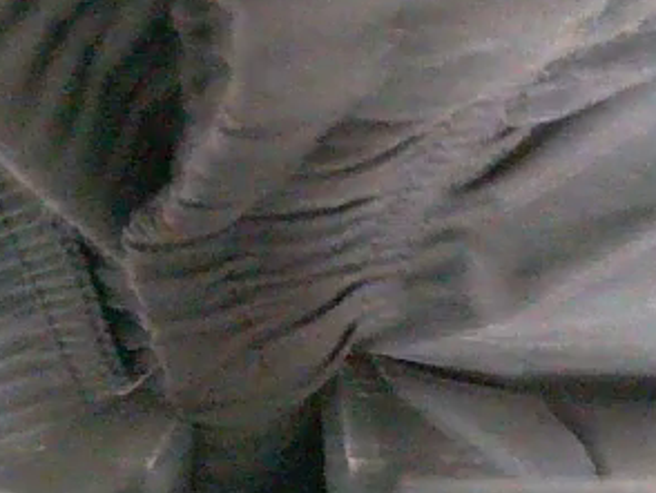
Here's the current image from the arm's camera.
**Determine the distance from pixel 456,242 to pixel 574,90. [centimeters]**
2.4 centimetres

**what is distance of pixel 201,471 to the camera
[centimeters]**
9.4 centimetres

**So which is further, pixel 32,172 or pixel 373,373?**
Pixel 373,373

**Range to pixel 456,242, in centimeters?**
11.3 centimetres

